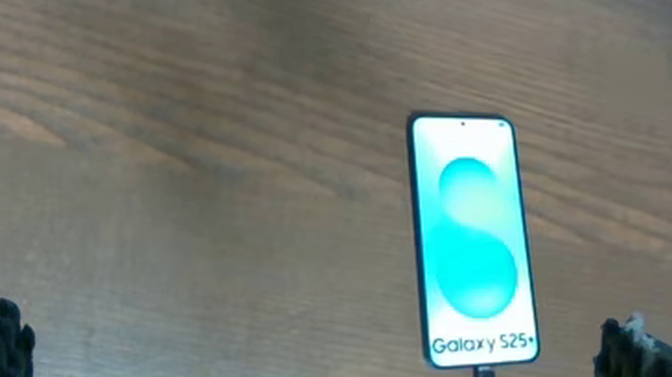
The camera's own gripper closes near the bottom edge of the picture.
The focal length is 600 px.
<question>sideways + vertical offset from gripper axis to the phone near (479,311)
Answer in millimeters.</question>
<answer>Right by 100 mm, then down by 179 mm.</answer>
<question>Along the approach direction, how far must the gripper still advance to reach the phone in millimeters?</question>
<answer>216 mm.</answer>
